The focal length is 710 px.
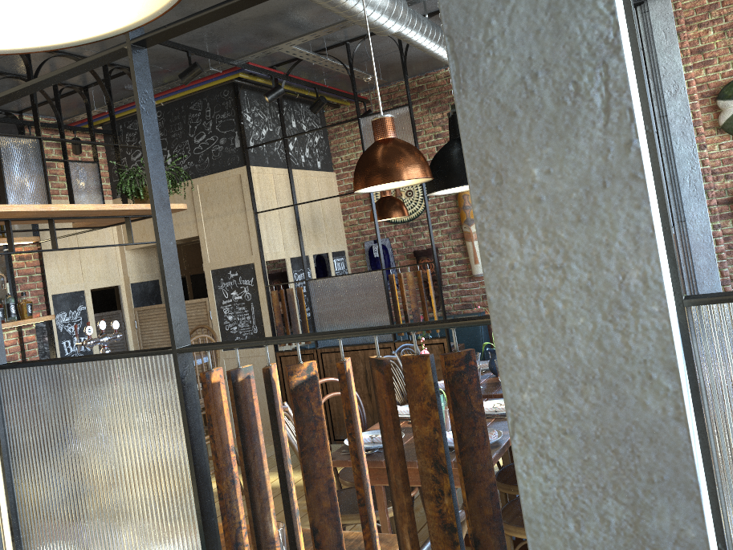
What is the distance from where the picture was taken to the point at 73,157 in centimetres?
657

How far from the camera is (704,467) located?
107 cm

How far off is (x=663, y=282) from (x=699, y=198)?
15.0ft

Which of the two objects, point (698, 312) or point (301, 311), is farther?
point (301, 311)

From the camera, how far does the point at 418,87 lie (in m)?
7.39

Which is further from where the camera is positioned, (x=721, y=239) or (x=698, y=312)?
(x=721, y=239)

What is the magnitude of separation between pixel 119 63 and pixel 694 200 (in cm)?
427

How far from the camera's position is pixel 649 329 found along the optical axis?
964 mm

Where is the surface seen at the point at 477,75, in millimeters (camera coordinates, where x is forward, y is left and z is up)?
(1022, -156, 284)

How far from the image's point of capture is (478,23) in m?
1.01

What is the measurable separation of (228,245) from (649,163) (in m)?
5.64

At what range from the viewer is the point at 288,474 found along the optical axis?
1.39 metres

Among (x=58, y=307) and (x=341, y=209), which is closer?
(x=58, y=307)

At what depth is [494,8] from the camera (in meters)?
1.00

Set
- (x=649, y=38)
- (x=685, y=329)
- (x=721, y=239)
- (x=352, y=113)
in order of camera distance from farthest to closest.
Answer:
(x=352, y=113) → (x=721, y=239) → (x=649, y=38) → (x=685, y=329)

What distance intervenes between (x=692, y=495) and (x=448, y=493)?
0.41 m

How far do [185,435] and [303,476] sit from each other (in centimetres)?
29

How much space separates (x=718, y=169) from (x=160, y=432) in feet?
20.0

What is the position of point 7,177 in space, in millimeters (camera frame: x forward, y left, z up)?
(4240, 2270, 612)

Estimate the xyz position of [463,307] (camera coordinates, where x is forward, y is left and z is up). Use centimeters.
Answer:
(741, -98, -32)

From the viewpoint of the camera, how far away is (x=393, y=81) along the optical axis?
294 inches

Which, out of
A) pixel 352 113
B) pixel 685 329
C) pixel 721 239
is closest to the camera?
pixel 685 329

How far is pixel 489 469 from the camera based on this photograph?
1241 mm
